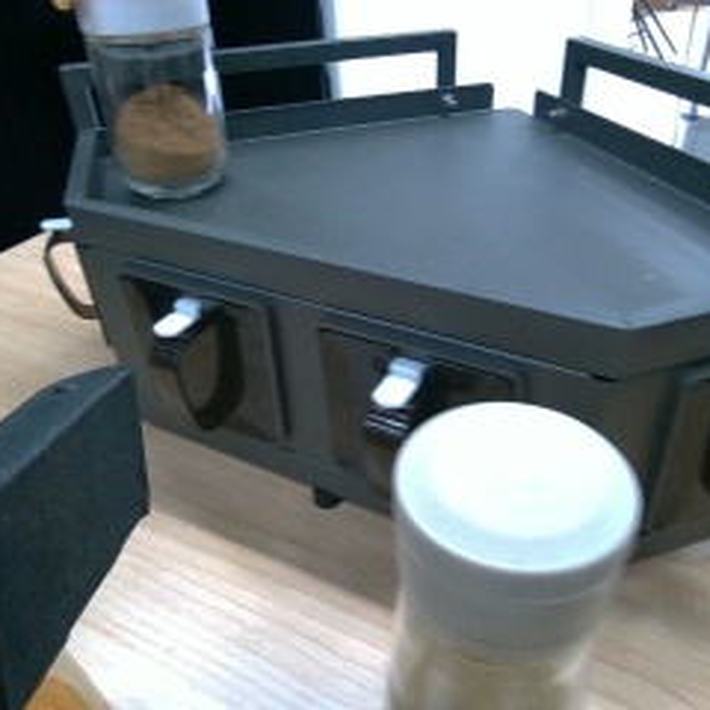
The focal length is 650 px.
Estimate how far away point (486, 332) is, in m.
0.187
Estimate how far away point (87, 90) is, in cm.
32.7
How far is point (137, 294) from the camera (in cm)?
25.0
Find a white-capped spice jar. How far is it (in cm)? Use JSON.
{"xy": [513, 557], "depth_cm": 11.0}
